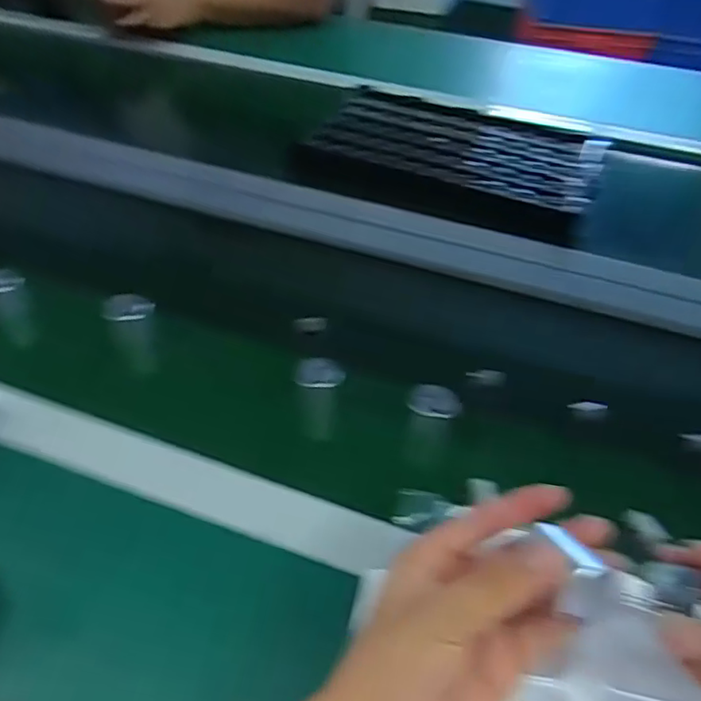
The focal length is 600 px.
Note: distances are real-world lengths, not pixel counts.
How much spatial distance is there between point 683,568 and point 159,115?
4.645ft

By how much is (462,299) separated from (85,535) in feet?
1.541

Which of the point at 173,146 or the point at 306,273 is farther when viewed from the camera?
the point at 173,146

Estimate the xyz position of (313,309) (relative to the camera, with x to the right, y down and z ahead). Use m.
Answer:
(-0.041, -0.045, 0.663)

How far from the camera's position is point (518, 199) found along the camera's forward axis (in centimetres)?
70.2

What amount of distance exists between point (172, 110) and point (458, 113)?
81.9 cm

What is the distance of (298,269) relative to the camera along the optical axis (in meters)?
0.668

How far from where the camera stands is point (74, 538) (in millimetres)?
422

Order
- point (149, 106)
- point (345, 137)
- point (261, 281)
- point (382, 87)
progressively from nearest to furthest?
point (261, 281)
point (345, 137)
point (382, 87)
point (149, 106)

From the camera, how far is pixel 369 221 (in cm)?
68.2

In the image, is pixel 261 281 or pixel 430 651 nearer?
pixel 430 651

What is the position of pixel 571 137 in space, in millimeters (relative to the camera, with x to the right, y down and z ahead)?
(299, -287, 815)

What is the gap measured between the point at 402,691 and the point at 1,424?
33.8cm

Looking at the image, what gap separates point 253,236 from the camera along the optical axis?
670 mm

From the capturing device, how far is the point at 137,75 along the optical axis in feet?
4.266

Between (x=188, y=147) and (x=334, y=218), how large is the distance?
3.065ft

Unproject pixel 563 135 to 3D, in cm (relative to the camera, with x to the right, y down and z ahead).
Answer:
(28.9, -29.3, 82.1)

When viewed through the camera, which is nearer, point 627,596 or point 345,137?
point 627,596

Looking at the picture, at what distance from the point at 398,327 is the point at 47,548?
414mm

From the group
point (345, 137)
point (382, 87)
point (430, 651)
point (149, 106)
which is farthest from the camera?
point (149, 106)

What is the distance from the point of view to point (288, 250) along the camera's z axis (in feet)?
2.200

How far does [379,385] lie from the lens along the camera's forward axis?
0.684 m

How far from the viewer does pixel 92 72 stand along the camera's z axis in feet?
4.330
